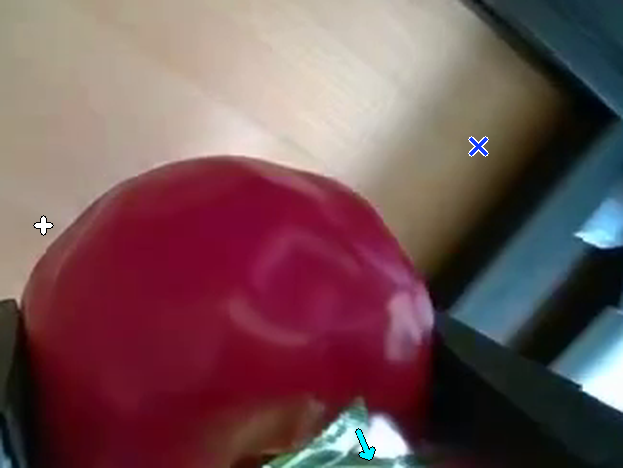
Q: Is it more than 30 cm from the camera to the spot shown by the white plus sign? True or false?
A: false
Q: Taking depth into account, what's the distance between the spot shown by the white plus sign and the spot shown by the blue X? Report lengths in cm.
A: 13.1 cm
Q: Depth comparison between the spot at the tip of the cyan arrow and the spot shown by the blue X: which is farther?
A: the spot shown by the blue X
